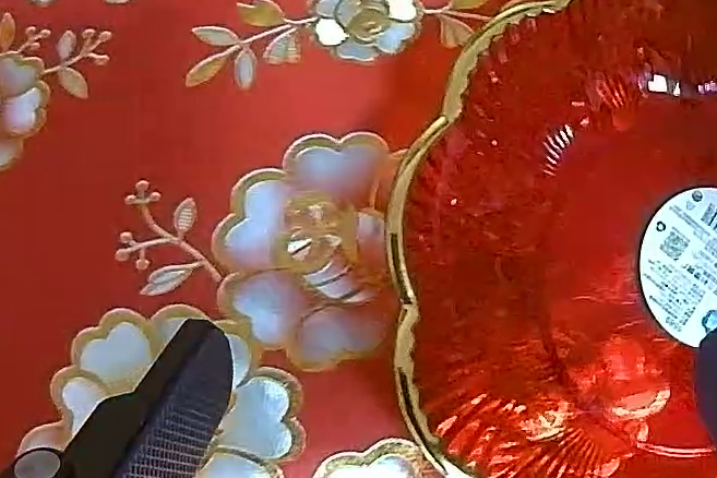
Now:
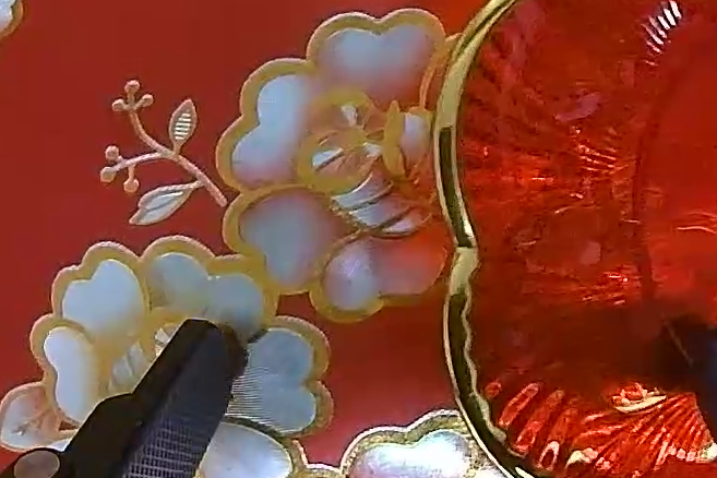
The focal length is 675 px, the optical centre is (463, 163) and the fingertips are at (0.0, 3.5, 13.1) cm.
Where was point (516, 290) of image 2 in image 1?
[448, 341]
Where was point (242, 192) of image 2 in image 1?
[233, 271]
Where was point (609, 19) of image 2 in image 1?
[516, 138]
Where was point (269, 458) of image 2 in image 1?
out of view
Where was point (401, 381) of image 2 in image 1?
[358, 416]
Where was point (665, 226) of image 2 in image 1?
[560, 295]
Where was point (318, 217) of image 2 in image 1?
[291, 291]
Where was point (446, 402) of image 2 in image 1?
[394, 431]
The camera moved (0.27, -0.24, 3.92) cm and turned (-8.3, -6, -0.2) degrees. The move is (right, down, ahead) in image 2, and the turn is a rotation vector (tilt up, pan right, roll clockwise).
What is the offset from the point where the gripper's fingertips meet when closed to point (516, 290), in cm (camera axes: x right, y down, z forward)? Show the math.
In image 1: (448, 341)
Lens distortion: too large to triangulate
Estimated depth: about 10.3 cm
Right of the camera = (x - centre x) * depth / focal length = (516 - 463) * 10.3 / 675 = 0.8 cm
Down from the camera = (y - centre y) * depth / focal length = (290 - 163) * 10.3 / 675 = 1.9 cm
Offset = (right, down, depth) - fingertips = (0.8, 1.9, 10.3) - (0.0, 3.5, 13.1) = (0.8, -1.6, -2.8) cm
Between the fingers? no
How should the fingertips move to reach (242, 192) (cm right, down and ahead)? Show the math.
In image 1: (233, 271)
Lens distortion: too large to triangulate
Estimated depth: about 12.1 cm
Right of the camera = (x - centre x) * depth / focal length = (242 - 463) * 12.1 / 675 = -4.0 cm
Down from the camera = (y - centre y) * depth / focal length = (192 - 163) * 12.1 / 675 = 0.5 cm
Offset = (right, down, depth) - fingertips = (-4.0, 0.5, 12.1) - (0.0, 3.5, 13.1) = (-4.0, -3.0, -1.0) cm
Between the fingers? no
